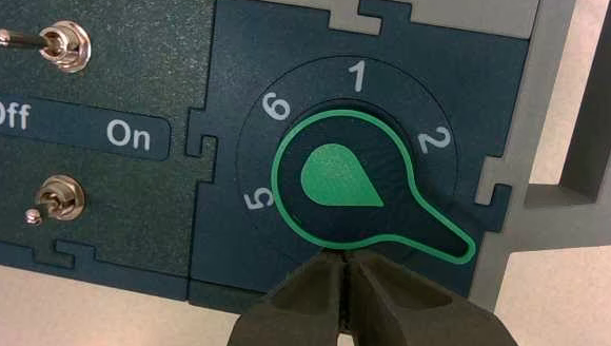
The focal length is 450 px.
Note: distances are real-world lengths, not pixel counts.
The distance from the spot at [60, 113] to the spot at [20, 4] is 3.8cm.
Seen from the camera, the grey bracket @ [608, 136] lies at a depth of 14.3cm.
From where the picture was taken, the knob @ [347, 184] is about 13.0cm away.
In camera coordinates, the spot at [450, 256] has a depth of 14.4cm.
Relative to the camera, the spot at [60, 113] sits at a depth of 16.0cm.
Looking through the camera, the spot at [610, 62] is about 14.7cm away.
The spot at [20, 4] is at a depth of 15.4cm.
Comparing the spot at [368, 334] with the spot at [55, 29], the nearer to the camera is the spot at [368, 334].
